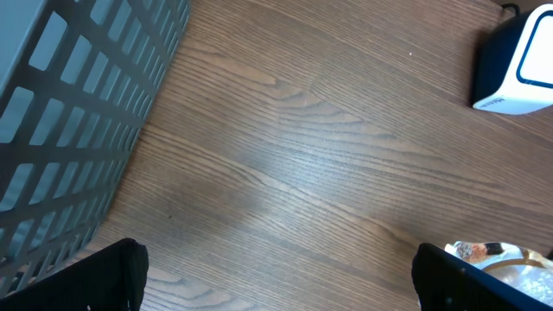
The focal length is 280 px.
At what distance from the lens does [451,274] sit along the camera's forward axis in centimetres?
7.6

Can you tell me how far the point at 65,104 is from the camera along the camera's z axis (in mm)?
161

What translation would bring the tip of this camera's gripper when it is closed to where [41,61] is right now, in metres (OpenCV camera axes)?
(-0.108, -0.078, 0.033)

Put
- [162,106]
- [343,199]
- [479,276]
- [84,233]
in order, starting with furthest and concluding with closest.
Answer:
[343,199] → [162,106] → [84,233] → [479,276]

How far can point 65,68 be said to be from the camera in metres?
0.148

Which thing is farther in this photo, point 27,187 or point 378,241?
point 378,241

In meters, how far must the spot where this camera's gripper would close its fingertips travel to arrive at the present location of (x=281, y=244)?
0.288

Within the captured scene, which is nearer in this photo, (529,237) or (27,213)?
(27,213)

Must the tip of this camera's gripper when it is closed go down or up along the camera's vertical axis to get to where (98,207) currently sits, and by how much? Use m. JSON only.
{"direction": "down", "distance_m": 0.021}

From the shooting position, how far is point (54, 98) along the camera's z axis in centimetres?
14.9

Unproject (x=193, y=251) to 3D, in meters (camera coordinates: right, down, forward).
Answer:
(-0.107, 0.121, 0.356)

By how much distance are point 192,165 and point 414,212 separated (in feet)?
1.030

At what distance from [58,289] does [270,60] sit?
356 millimetres

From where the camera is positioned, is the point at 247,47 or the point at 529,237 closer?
the point at 247,47

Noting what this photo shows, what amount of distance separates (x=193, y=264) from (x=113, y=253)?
0.301 meters

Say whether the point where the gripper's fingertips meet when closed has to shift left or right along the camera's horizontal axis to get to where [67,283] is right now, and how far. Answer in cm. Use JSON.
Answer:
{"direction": "left", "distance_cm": 4.7}

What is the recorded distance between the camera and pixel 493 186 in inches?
16.40

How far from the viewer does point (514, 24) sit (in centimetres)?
35.7

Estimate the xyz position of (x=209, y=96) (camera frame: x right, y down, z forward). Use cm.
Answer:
(-8.9, -7.8, 36.5)

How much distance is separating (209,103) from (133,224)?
17.9 centimetres

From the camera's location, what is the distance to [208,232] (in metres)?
0.359

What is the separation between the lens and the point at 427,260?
0.088 m

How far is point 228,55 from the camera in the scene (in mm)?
370

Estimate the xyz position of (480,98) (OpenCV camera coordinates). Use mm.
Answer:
(288, -82, 394)

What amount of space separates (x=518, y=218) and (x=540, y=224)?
39 millimetres

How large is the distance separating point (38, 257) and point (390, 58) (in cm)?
44.6

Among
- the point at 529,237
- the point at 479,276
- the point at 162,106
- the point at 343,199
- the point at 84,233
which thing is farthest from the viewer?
the point at 529,237
